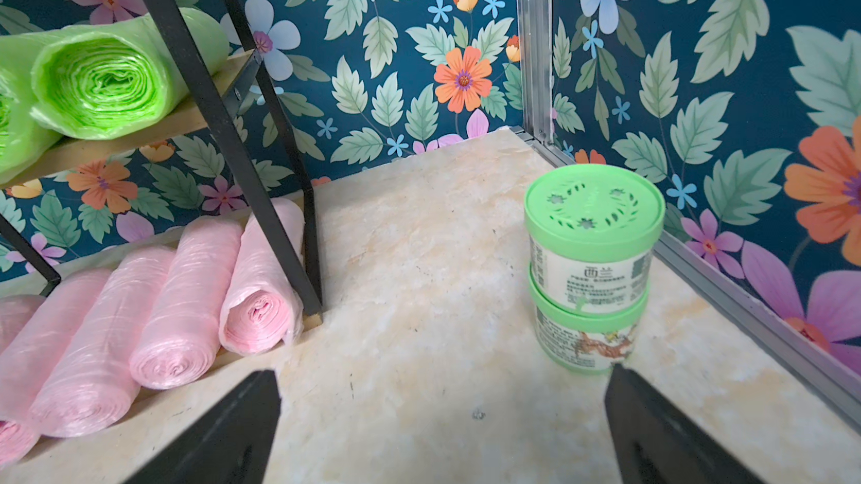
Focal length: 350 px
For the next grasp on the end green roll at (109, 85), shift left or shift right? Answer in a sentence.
The end green roll at (109, 85) lies to the gripper's left.

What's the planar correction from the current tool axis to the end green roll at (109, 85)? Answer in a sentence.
To line the gripper up with the end green roll at (109, 85) in its own frame, it should move 0.163 m to the left and 0.056 m up.

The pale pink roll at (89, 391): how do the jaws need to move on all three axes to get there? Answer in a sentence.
To bring the fingertips to the pale pink roll at (89, 391), the gripper must move 0.216 m to the left, 0.112 m down and 0.077 m forward.

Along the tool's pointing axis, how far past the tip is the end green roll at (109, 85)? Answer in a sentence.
The gripper's remaining advance to be level with the end green roll at (109, 85) is 0.113 m.

